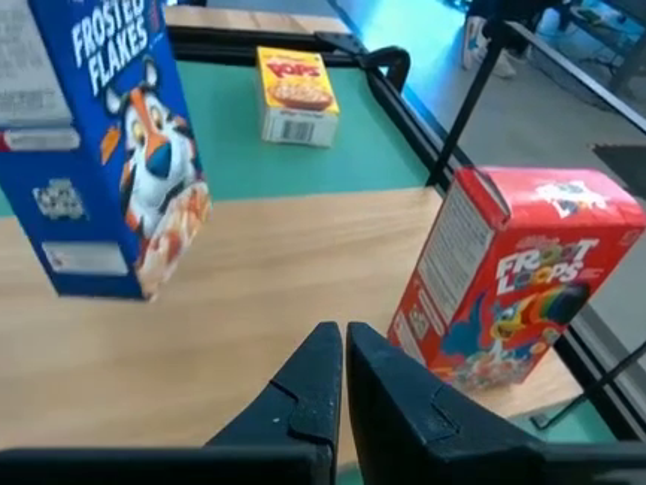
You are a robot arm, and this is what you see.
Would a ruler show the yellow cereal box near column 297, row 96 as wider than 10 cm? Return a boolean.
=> false
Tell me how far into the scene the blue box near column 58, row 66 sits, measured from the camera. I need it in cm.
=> About 13.4 cm.
